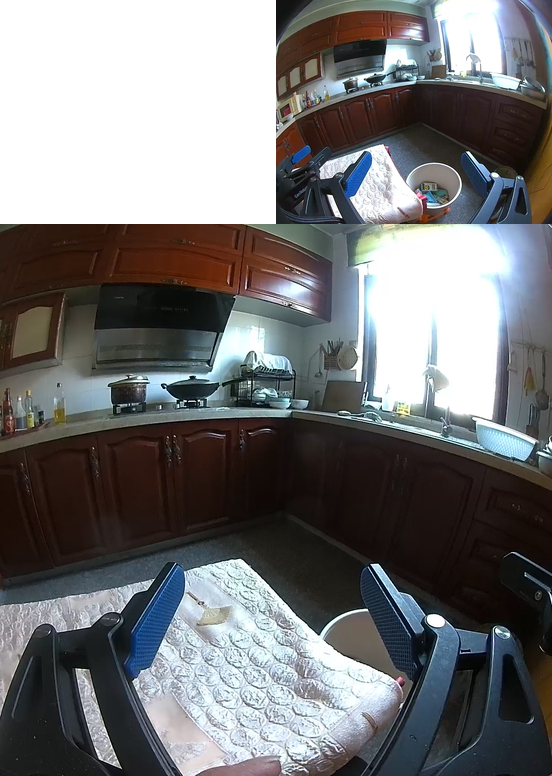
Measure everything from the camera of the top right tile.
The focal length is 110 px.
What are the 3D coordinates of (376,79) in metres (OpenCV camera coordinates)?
(-0.607, -0.669, 1.505)

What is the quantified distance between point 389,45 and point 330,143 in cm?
205.3

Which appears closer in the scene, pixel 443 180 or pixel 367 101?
pixel 443 180

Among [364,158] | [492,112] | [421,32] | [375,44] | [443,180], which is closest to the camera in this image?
[364,158]

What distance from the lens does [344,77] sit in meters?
1.441

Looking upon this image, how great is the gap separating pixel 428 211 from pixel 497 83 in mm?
1158

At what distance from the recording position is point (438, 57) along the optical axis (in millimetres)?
1739

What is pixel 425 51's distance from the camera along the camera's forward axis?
1997 mm

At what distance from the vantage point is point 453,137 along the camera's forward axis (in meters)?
1.383

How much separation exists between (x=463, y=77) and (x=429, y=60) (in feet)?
2.945

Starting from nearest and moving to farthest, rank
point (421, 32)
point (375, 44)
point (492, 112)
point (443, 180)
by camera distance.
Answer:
point (443, 180), point (492, 112), point (375, 44), point (421, 32)

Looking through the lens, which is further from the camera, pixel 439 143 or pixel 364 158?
pixel 439 143

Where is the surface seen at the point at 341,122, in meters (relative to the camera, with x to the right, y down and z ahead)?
(-1.006, 0.017, 1.199)

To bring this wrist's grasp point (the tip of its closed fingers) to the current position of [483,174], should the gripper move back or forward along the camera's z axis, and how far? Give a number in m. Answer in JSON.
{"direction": "back", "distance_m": 0.062}

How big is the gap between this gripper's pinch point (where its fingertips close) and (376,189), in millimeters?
348

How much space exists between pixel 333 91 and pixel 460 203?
2.294 metres

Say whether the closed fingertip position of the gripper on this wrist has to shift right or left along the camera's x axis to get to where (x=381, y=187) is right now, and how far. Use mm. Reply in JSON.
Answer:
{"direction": "left", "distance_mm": 133}

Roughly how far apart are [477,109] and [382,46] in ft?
5.667

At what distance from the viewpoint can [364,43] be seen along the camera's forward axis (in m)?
1.211

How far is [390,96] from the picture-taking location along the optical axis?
1.534 meters

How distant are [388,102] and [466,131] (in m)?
1.152

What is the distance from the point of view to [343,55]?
3.718 ft

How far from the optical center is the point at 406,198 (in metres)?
0.267

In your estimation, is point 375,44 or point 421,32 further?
point 421,32

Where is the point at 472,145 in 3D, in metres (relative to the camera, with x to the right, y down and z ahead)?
(0.702, 0.287, 1.137)

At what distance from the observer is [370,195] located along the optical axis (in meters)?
0.310

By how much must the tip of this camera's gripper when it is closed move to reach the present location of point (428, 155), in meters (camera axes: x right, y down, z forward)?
(0.166, 0.379, 1.135)
